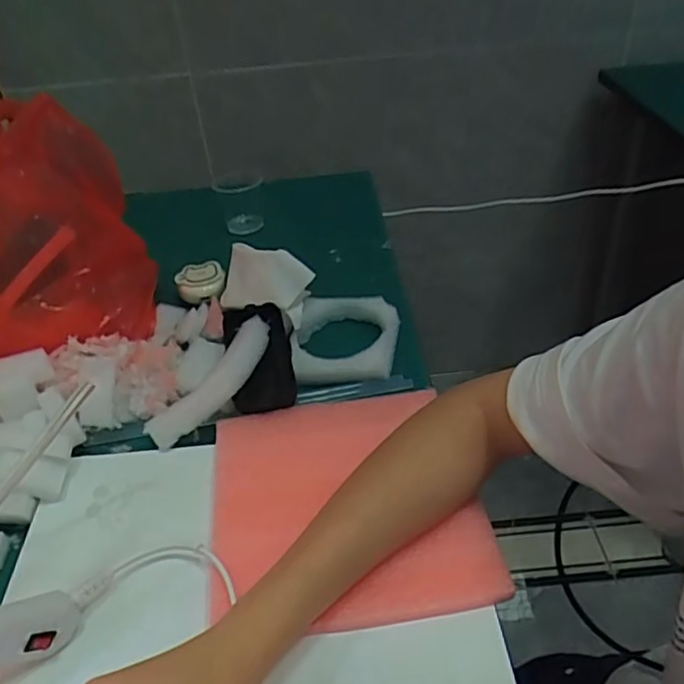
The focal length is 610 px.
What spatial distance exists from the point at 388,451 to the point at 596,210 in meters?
0.932

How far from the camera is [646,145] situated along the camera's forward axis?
3.877 ft

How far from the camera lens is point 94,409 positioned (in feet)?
1.564

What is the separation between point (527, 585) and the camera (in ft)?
3.790

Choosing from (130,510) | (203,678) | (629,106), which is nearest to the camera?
(203,678)

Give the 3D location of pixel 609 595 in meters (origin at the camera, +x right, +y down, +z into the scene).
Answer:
(0.489, 0.464, 1.124)

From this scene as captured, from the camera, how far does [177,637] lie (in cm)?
36.6

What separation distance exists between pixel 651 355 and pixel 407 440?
158 millimetres

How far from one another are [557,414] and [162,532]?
261 mm

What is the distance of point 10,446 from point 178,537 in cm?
13.9

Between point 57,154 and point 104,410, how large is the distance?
7.71 inches

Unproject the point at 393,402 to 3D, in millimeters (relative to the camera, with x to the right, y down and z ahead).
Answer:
(40, 47, 477)

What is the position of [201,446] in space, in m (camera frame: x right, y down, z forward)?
(-0.107, 0.080, 0.468)

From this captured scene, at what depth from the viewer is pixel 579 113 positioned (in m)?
1.141

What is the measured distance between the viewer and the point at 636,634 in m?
1.076

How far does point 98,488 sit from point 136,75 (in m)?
0.815

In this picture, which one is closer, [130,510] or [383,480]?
[383,480]

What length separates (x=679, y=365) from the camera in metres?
0.272

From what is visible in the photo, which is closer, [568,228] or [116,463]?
[116,463]

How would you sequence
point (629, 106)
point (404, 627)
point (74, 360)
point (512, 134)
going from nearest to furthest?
1. point (404, 627)
2. point (74, 360)
3. point (629, 106)
4. point (512, 134)

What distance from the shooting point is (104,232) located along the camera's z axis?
1.694 ft

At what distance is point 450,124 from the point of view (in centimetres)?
114.2

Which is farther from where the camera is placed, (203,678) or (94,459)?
(94,459)
